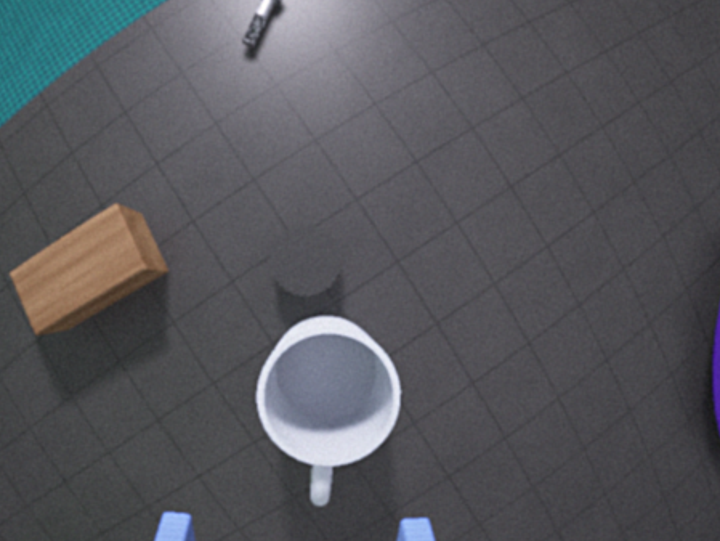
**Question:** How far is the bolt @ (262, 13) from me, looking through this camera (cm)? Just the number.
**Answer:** 31.2

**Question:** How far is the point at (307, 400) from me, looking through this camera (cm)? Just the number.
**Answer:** 31.4

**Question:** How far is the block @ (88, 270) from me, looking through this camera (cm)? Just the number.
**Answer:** 26.4

